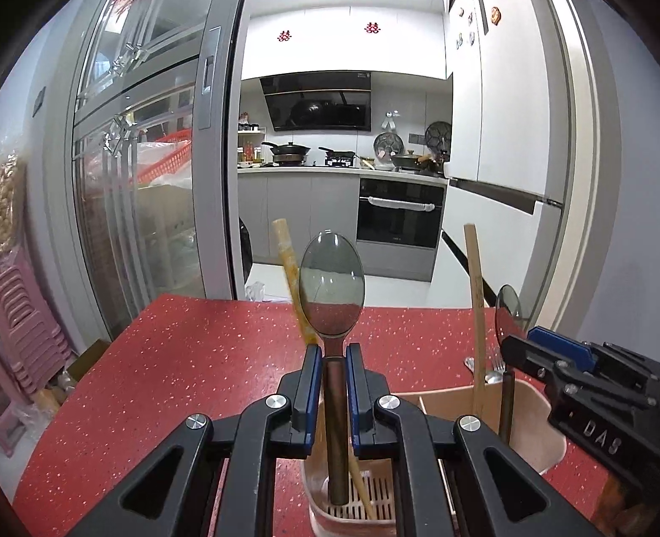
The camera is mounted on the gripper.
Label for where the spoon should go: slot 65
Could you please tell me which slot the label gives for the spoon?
Slot 65
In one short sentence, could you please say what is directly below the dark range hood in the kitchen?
A countertop with a stove and cookware is below the range hood.
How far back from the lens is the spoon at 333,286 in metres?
0.131 metres
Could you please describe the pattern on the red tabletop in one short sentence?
The red tabletop is covered in small, light-coloured speckles.
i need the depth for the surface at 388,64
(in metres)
1.460 metres
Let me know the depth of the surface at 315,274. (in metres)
0.134 metres
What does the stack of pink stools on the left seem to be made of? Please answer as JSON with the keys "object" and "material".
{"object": "stack of pink stools", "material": "plastic"}
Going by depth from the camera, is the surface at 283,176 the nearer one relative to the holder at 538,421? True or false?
False
